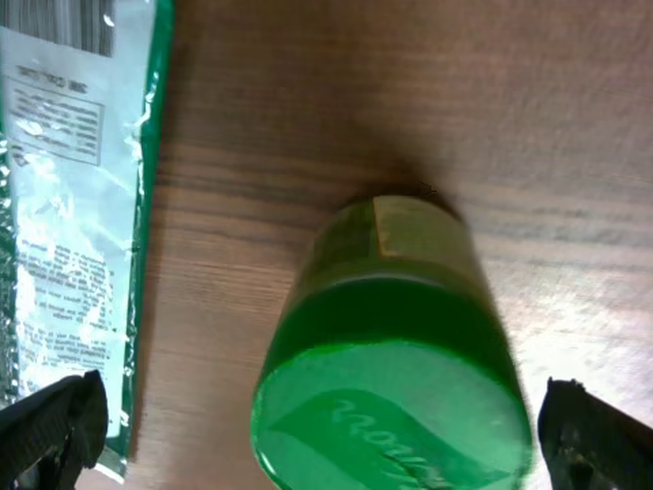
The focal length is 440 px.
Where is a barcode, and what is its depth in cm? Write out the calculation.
Position in the image: (71, 22)
Edges: (7, 28), (112, 28)
Span in pixels = 112 - 7 = 105 px
True span ~ 3.4 cm
Depth = focal length * true span / span in pixels = 440 * 3.4 / 105 = 14.2 cm
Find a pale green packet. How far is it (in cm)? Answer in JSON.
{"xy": [19, 128], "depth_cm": 15.4}
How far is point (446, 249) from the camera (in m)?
0.125
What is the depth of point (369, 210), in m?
0.145
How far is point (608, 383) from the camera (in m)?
0.181
